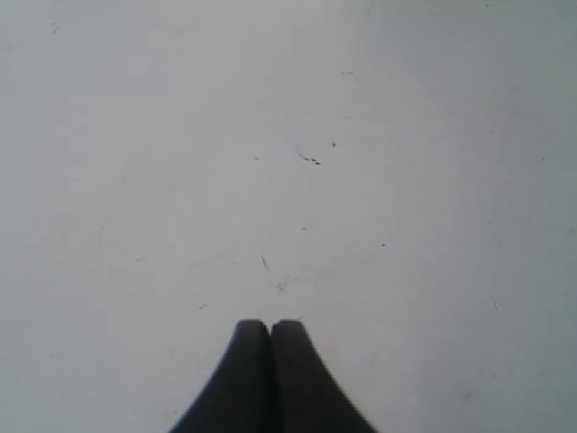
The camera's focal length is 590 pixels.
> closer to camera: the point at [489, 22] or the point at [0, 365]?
The point at [0, 365].
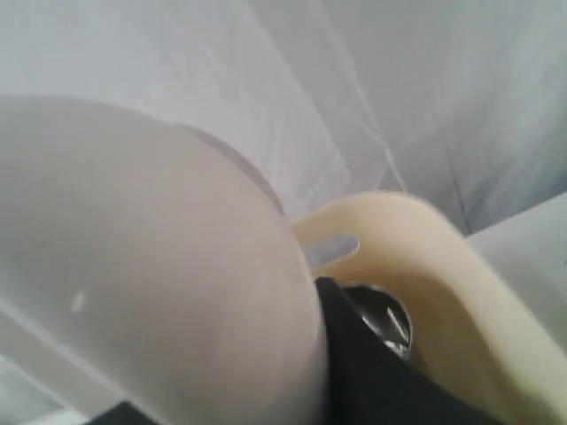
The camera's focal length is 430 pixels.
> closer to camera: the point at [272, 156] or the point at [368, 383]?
The point at [368, 383].
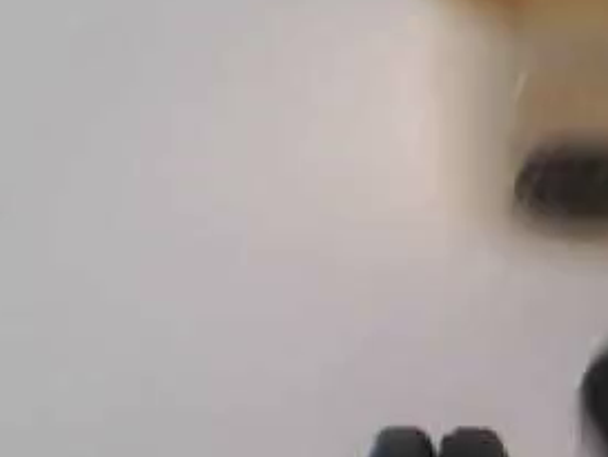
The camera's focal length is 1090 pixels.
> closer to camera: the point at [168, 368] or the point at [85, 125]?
The point at [168, 368].
